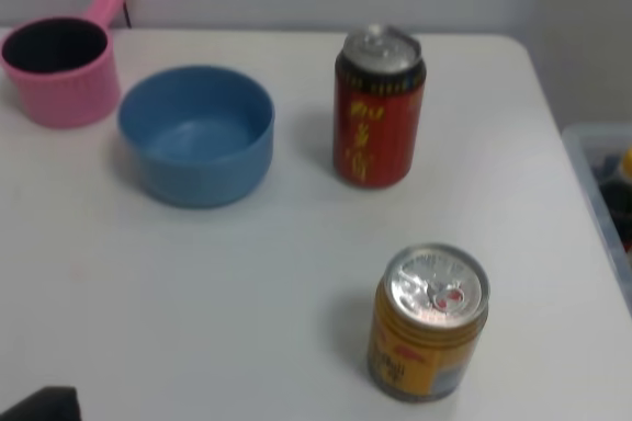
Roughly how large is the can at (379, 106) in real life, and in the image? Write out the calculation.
True size ≈ 12.1 cm
Endpoints: (378, 187), (381, 25)
Apparent size = sqrt((381 - 378)^2 + (187 - 25)^2) = 162 px
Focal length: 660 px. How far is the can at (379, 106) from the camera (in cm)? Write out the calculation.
Distance = focal length * true size / apparent size = 660 * 12.1 / 162 = 49.3 cm
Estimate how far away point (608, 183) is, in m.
0.591
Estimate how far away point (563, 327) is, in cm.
46.2
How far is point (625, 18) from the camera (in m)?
0.666
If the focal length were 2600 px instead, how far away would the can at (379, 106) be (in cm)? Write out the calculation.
Distance = focal length * true size / apparent size = 2600 * 12.1 / 162 = 194.2 cm
